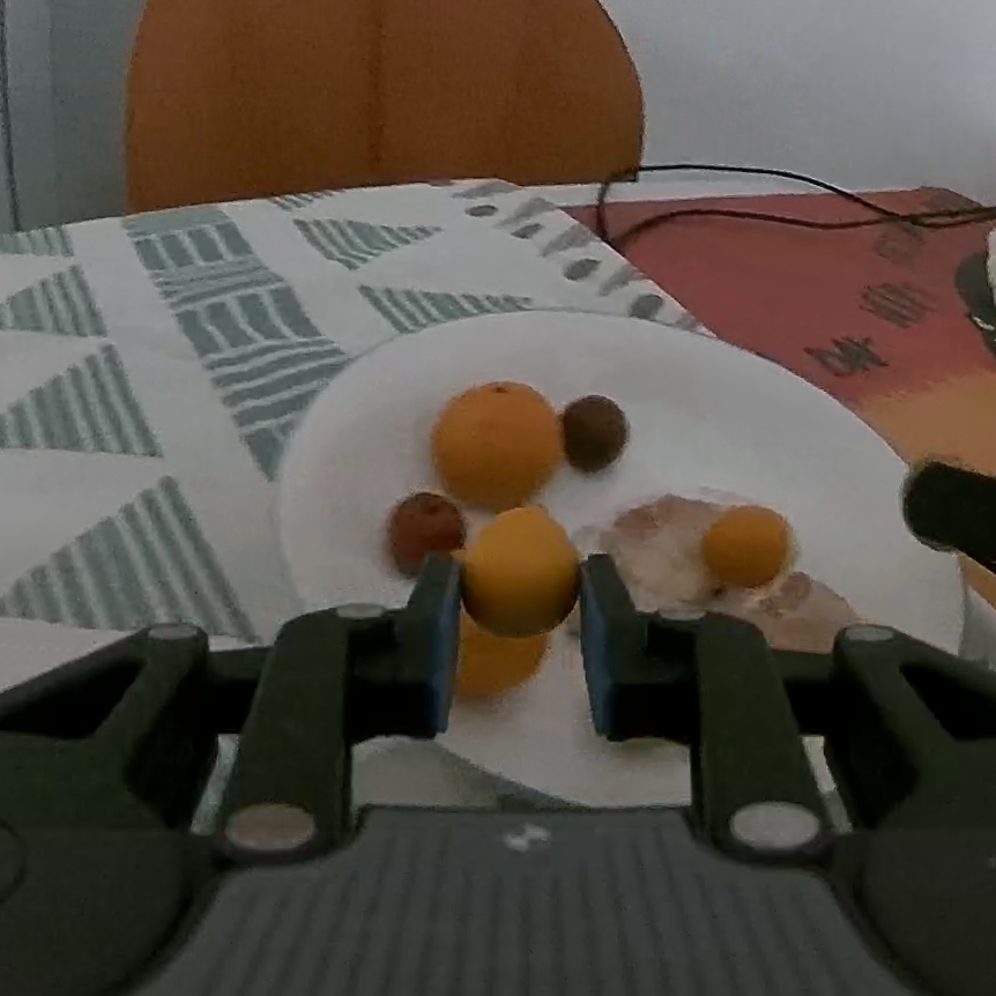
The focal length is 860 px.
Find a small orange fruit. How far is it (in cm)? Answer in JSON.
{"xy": [497, 447], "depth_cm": 26.4}
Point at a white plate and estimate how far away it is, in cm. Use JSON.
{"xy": [715, 416], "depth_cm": 31.1}
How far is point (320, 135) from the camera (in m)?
0.686
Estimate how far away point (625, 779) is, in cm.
18.1
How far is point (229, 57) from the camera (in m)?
0.599
